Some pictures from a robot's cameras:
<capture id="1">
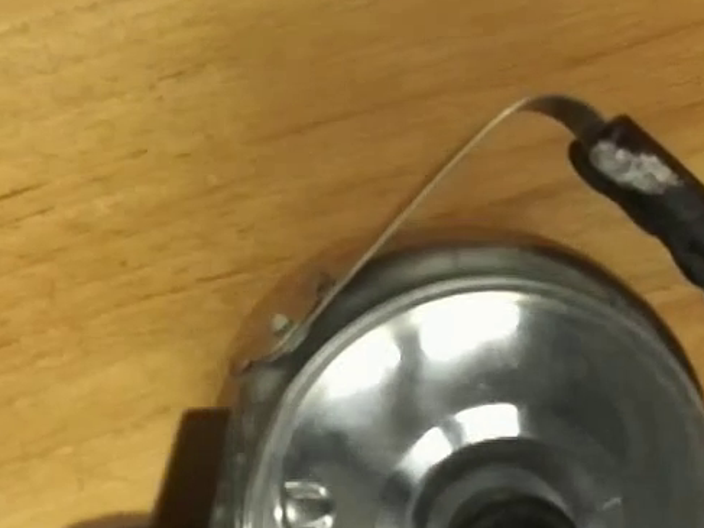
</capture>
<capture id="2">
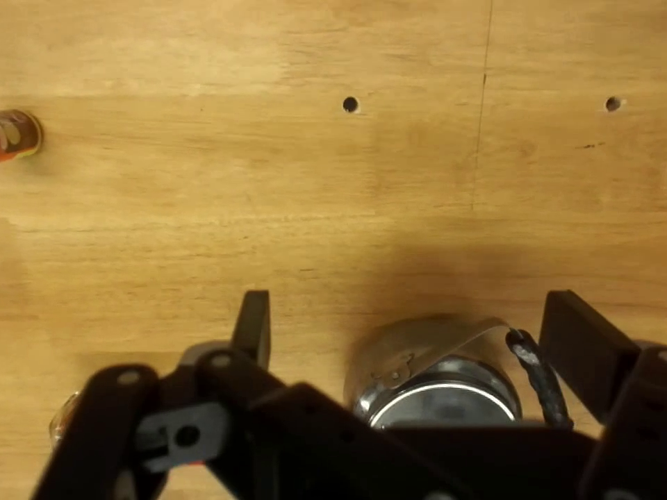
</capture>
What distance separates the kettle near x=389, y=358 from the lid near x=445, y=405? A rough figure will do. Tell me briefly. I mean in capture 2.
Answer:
45 mm
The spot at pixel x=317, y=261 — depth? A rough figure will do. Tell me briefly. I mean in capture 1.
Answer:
Depth: 273 mm.
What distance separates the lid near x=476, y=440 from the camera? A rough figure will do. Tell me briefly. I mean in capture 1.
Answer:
The depth is 211 mm.
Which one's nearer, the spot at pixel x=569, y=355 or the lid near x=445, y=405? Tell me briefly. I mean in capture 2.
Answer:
The spot at pixel x=569, y=355 is the nearer one.
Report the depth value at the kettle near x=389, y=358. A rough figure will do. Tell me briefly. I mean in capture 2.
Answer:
The kettle near x=389, y=358 sits about 321 mm away.
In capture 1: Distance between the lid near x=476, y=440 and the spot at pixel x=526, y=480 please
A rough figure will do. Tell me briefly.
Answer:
Approximately 13 mm.
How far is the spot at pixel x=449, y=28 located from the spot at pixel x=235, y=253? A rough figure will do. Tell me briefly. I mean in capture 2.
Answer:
About 192 mm, straight-line.
